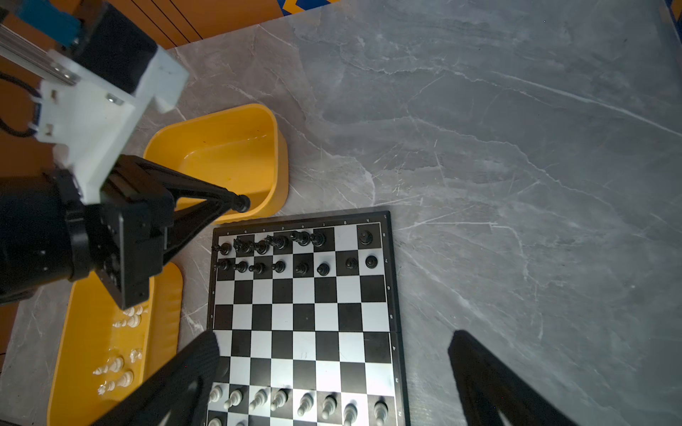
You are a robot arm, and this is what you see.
The camera's distance to the bare far-row square @ (x=345, y=238) comes out to 33.3 centimetres.
The camera's distance to the point at (x=263, y=342) comes out to 33.1 centimetres.
The camera's distance to the point at (x=166, y=345) comes out to 35.5 centimetres.
The camera's distance to the point at (x=231, y=366) comes out to 33.5 centimetres.
The camera's distance to the point at (x=337, y=198) comes out to 36.7 centimetres.
The camera's distance to the point at (x=159, y=132) comes out to 39.7 centimetres.
The point at (x=431, y=389) is at a depth of 28.5 centimetres.
The photo places the point at (x=398, y=23) at a depth of 40.7 centimetres.
